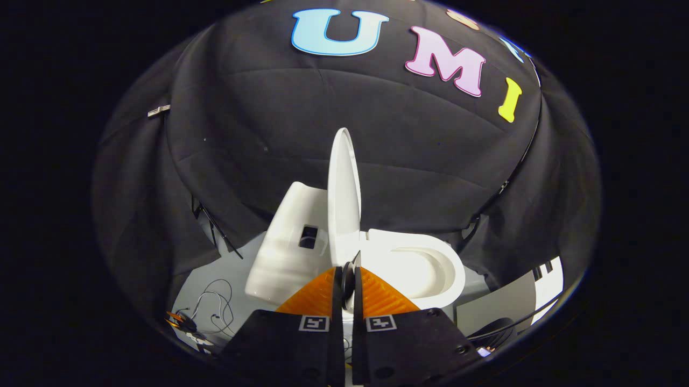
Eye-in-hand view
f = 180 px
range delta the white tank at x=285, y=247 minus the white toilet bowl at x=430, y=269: -12.2 inches
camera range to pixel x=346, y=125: 21.9 inches
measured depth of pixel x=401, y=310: 2.9 inches
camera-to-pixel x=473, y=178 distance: 30.6 inches
